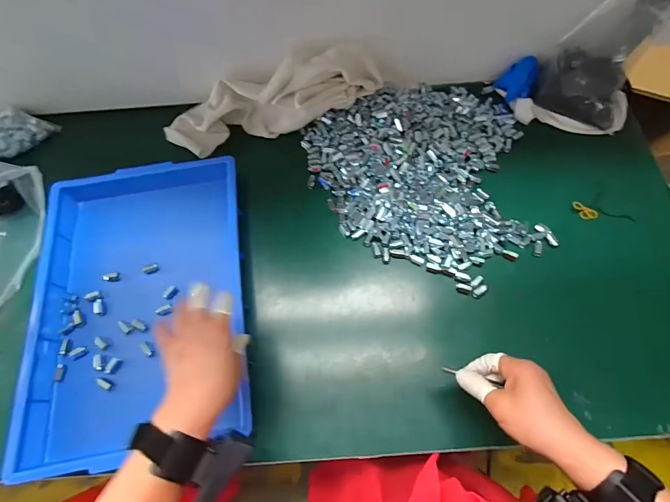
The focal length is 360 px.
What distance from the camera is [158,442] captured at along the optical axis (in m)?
0.30

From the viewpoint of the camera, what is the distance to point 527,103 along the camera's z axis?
62.4 centimetres

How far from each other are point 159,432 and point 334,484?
34.5 cm

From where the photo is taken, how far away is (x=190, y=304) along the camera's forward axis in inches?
15.49

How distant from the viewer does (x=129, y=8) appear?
0.88 m

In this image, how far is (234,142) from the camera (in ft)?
2.19

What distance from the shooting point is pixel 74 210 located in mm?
599

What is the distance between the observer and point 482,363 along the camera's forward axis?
380 mm

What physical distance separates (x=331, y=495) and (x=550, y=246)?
0.50 metres

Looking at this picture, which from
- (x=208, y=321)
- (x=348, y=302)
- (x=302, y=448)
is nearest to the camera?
(x=208, y=321)

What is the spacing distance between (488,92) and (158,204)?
24.50 inches

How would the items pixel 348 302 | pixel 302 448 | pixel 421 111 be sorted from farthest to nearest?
pixel 421 111
pixel 348 302
pixel 302 448

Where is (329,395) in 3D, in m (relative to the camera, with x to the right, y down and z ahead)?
(-0.006, 0.196, 0.485)

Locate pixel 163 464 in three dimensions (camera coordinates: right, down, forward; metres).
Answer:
(-0.139, 0.175, 0.297)

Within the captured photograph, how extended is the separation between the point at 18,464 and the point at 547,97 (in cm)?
94.4

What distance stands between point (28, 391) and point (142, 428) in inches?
10.42

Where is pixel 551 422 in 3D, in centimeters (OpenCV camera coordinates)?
(19.2, 15.1, 30.8)

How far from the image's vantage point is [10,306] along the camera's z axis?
57.1cm

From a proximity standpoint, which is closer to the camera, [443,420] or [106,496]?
[106,496]

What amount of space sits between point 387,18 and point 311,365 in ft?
2.88

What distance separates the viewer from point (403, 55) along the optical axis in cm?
95.9

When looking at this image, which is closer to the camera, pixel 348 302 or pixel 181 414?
pixel 181 414

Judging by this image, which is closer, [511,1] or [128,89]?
[511,1]
